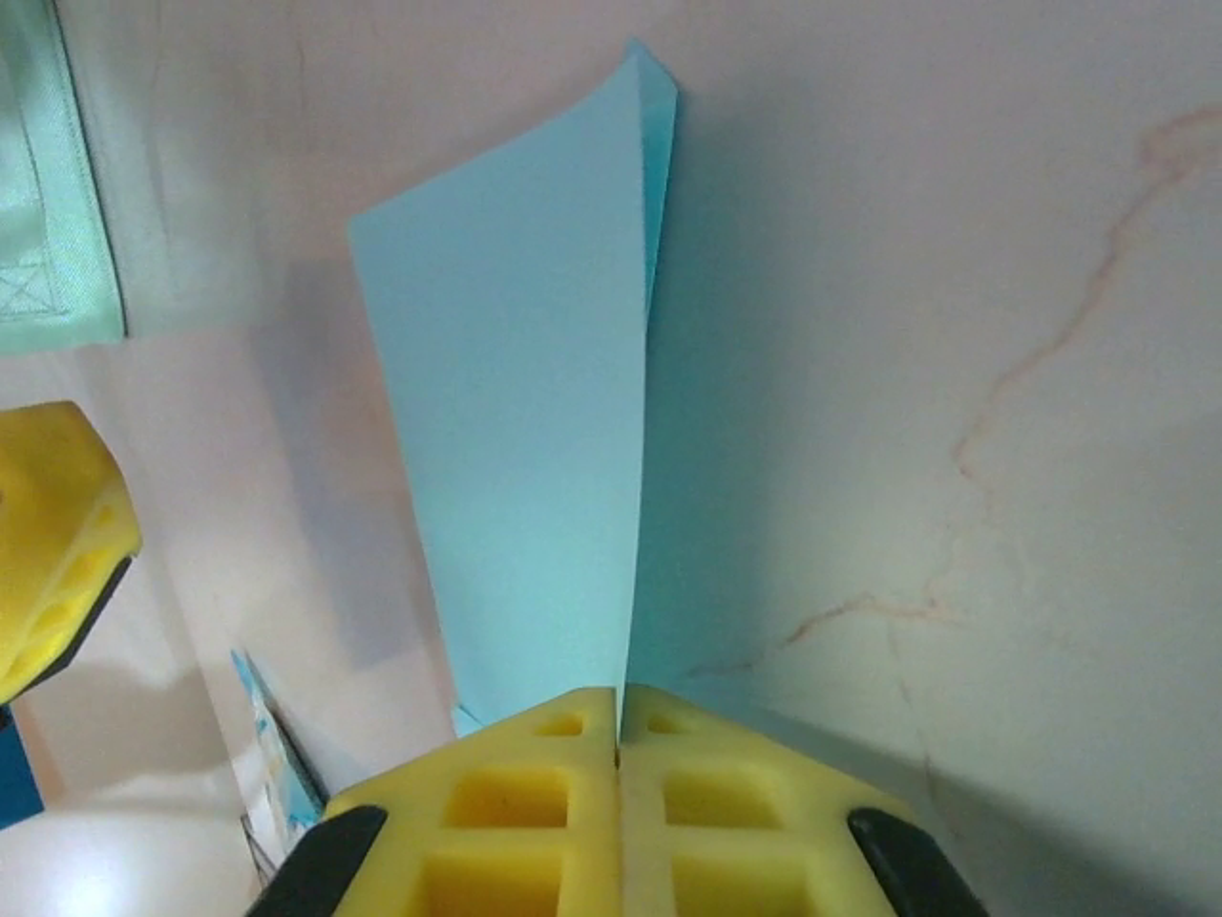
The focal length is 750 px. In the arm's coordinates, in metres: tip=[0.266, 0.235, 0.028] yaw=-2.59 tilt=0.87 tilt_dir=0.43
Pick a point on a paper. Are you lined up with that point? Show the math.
Paper: pixel (506, 272)
Spot straight below the gripper: (712, 672)
Offset right in the image ≈ -0.043 m
Offset up in the image ≈ 0.050 m
Image right, in the arm's axes = (cos(yaw), sin(yaw)) = (cos(-2.59), sin(-2.59)) = (-0.852, -0.524)
Image up, in the arm's axes = (-sin(yaw), cos(yaw)) = (0.524, -0.852)
Move = offset right × image right + offset up × image up = -0.043 × (-0.852, -0.524) + 0.050 × (0.524, -0.852) = (0.063, -0.020) m
Goal = tip + move = (0.266, 0.235) + (0.063, -0.020) = (0.329, 0.215) m
Length of the move = √(0.063² + (-0.020)²) = 0.066 m
Lined up (within 0.02 m)? 0.066 ≥ 0.02, so no
